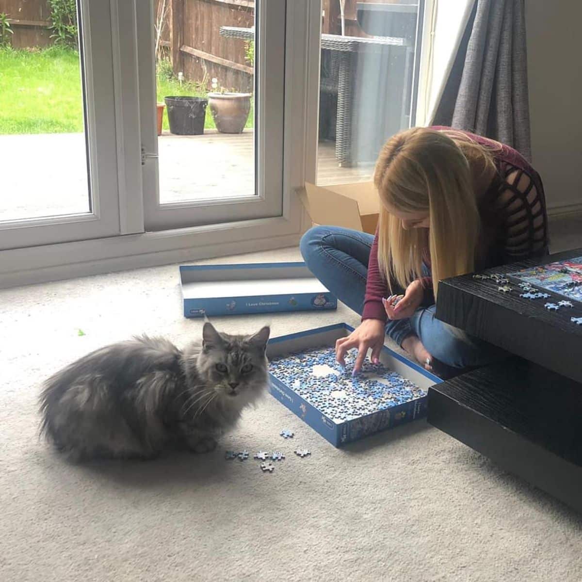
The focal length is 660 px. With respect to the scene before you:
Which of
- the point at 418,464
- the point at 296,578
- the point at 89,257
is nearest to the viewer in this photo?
the point at 296,578

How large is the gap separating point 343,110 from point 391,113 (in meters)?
0.30

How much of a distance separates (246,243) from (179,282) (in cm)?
50

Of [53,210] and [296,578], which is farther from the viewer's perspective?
[53,210]

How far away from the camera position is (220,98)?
279cm

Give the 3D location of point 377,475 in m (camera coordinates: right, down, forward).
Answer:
(0.19, 0.40, 1.43)

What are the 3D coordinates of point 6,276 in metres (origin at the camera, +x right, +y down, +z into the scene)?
(-1.06, -0.05, 2.45)

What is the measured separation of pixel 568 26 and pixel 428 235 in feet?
7.96

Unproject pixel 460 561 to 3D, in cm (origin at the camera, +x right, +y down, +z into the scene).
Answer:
(31, 49, 119)

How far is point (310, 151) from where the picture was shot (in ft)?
9.77

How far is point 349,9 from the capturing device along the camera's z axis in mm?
2949

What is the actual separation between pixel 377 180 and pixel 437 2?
197 cm

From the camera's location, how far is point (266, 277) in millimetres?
2469

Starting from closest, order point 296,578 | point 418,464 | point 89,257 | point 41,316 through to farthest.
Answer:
point 296,578, point 418,464, point 41,316, point 89,257

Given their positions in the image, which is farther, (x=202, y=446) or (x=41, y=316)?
(x=41, y=316)

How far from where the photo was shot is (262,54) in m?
2.78

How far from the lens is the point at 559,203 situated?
3750 millimetres

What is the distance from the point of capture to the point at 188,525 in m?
1.26

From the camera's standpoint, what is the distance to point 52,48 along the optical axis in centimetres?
239

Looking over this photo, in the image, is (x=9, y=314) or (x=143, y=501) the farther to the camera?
(x=9, y=314)

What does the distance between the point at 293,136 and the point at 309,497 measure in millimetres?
1908

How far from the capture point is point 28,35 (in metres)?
2.35

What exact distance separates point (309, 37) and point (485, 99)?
34.0 inches
